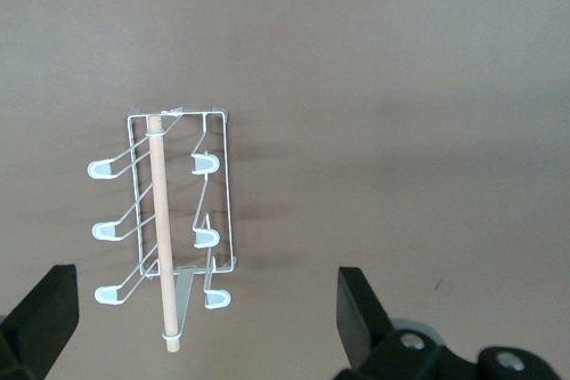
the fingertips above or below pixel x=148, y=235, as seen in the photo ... below
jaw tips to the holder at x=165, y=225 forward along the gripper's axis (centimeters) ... 27.5
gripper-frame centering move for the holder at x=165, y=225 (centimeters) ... 6.0 to the left, 6.2 down
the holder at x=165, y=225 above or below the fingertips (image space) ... above
